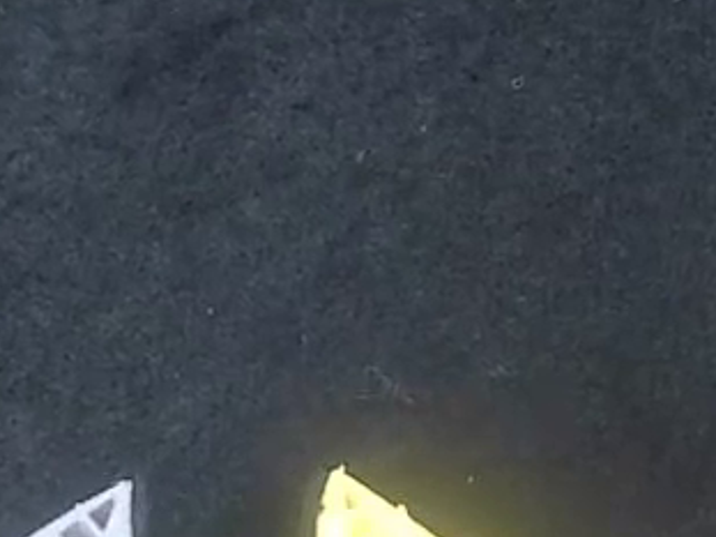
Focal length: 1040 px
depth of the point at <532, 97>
0.198 m
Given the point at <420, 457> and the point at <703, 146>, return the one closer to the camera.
the point at <420, 457>
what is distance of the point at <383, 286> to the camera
0.182 m
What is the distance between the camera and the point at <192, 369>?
0.171 m
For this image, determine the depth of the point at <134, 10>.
0.183 m
